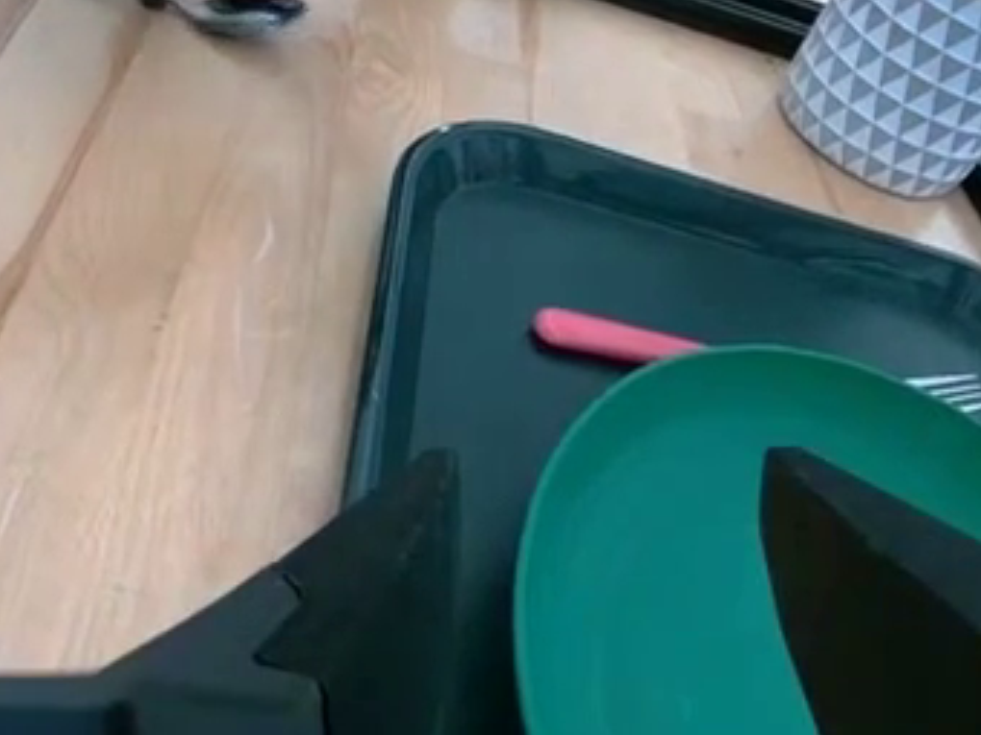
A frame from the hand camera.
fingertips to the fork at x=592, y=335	25.5 centimetres.
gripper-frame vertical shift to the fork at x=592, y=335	7.5 centimetres down.
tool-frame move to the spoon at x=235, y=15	14.4 centimetres left, 3.9 centimetres up and 36.4 centimetres forward.
